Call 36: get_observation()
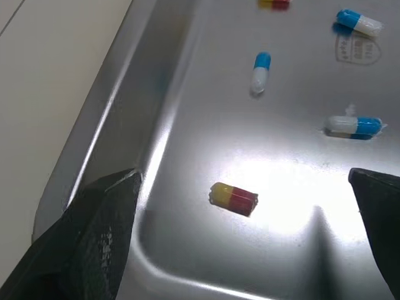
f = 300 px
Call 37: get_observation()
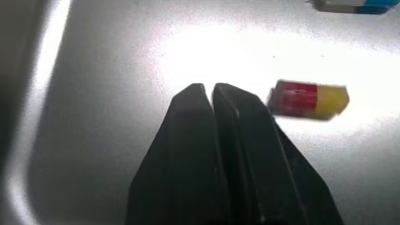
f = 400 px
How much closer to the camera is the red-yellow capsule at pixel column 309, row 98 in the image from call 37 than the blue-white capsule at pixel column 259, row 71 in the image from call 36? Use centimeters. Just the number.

4.4

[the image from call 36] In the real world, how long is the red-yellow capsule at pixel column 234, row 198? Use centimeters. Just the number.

1.9

